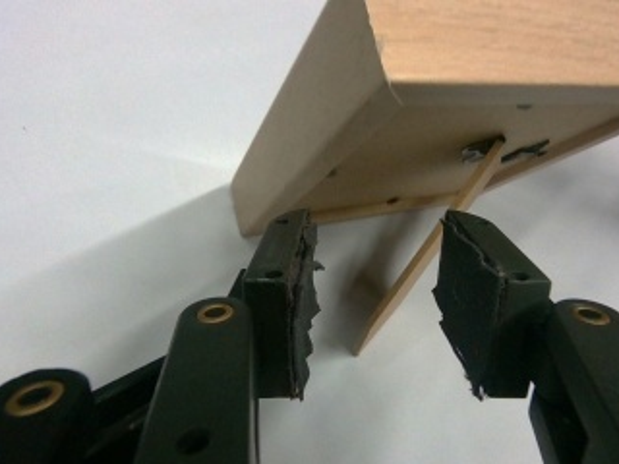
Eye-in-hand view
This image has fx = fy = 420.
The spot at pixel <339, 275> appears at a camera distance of 17.8 centimeters.
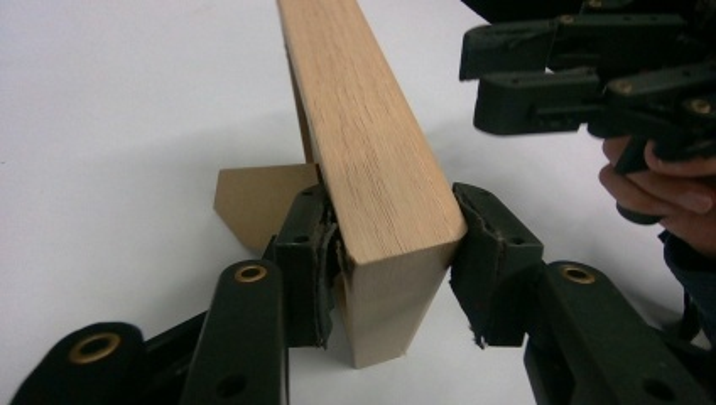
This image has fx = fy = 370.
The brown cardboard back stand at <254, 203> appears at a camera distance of 19.0 centimeters.
